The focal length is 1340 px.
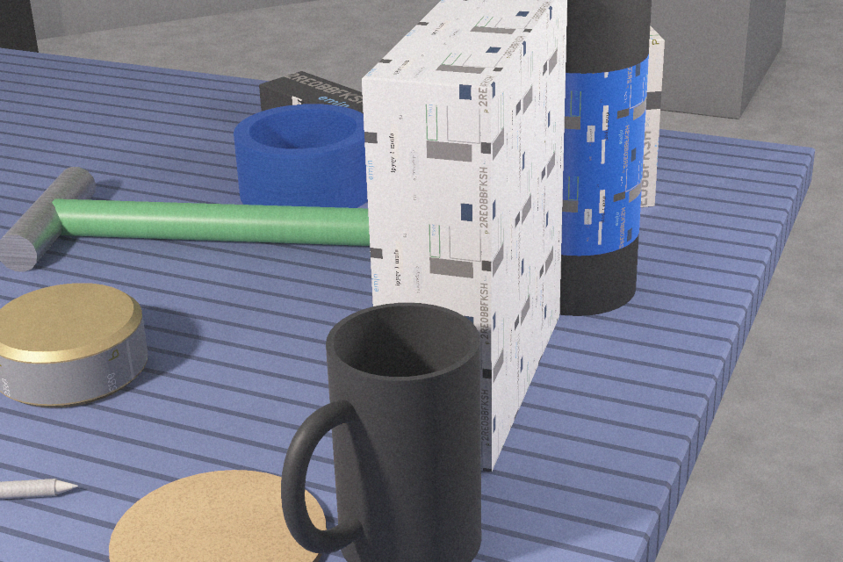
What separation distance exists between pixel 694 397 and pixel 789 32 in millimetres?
2999

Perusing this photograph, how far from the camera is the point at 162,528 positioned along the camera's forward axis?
0.618 m

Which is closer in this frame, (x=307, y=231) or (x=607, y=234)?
(x=607, y=234)

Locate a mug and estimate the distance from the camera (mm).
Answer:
(396, 438), 549 mm

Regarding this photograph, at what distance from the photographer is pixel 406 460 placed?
554 mm

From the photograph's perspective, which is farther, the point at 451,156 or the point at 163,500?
the point at 163,500

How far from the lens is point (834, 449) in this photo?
6.104 ft

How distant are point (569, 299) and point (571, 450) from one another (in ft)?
0.453

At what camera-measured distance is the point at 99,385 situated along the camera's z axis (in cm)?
71.6

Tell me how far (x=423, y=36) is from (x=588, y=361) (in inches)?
8.63

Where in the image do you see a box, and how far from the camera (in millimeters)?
(473, 183), 586 millimeters

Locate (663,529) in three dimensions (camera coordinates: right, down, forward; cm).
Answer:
(11.7, 12.0, 64.5)

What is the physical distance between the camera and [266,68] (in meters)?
3.370

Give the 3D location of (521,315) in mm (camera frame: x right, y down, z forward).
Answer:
(51, 18, 680)

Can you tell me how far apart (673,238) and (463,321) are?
340 mm

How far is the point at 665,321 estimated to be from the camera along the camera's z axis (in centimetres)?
78.2

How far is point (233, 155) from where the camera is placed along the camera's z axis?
1025 mm

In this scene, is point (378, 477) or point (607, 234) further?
point (607, 234)

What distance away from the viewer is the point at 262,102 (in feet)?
3.488
